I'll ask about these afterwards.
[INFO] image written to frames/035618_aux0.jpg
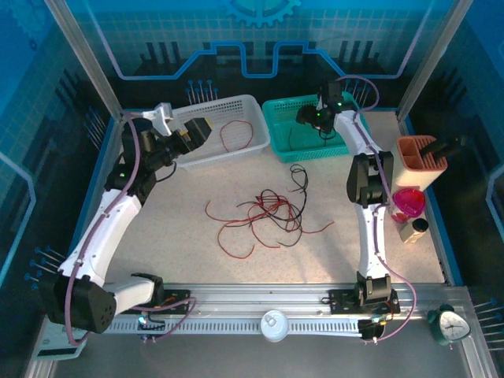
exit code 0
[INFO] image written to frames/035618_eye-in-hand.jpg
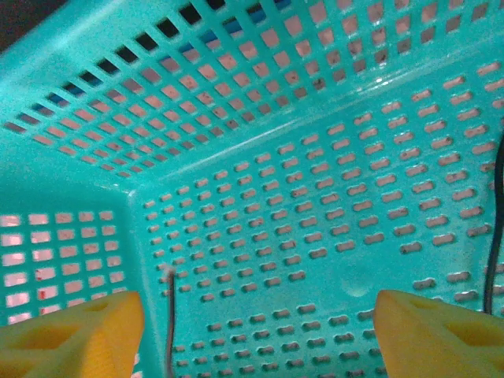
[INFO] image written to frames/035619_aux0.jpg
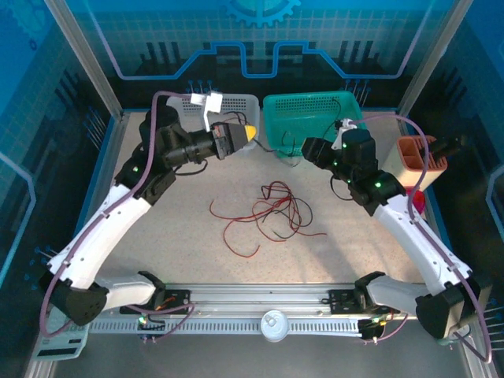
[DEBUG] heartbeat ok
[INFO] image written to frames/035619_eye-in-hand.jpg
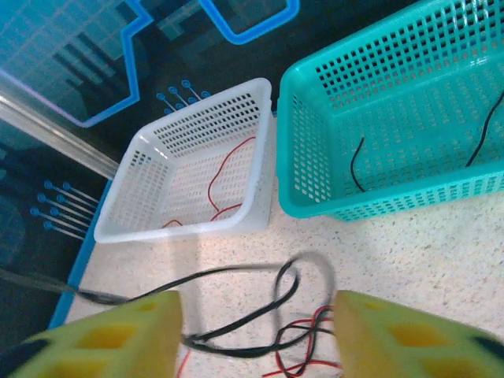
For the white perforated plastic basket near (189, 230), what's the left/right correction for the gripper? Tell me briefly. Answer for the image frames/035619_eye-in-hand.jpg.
Should be 88 mm to the left.
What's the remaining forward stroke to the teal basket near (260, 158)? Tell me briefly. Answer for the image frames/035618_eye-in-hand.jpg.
Approx. 109 mm.
